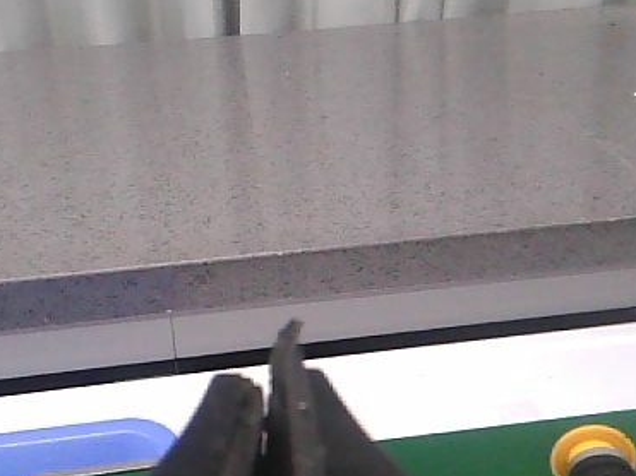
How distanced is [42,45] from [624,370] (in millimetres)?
821

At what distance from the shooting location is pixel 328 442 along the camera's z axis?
89 mm

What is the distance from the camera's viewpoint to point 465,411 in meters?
0.58

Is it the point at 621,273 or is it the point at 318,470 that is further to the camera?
the point at 621,273

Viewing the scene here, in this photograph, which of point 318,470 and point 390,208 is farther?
point 390,208

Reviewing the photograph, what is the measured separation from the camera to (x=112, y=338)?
59.2cm

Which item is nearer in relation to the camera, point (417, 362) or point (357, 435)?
point (357, 435)

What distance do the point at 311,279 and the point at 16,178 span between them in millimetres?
279

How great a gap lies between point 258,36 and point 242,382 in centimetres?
104.6

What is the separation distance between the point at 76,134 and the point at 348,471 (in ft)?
2.47

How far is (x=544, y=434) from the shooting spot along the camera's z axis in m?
0.45

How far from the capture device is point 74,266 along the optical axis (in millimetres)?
563

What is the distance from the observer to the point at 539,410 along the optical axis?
0.58 metres

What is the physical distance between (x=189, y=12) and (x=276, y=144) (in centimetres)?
41.7

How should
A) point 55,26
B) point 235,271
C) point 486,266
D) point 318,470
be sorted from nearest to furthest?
1. point 318,470
2. point 235,271
3. point 486,266
4. point 55,26

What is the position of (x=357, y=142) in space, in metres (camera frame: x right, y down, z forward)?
(0.035, -0.085, 0.761)

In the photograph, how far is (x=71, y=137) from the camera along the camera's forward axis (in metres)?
0.78

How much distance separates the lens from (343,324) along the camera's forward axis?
0.62 meters

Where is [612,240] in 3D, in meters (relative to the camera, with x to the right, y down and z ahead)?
(0.212, 0.002, 0.627)

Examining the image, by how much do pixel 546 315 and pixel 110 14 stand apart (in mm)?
692

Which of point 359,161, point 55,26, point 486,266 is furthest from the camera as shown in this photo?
point 55,26

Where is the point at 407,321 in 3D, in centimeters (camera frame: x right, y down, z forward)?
(6.6, 6.1, 63.0)

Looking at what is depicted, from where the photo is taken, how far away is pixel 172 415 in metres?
0.56
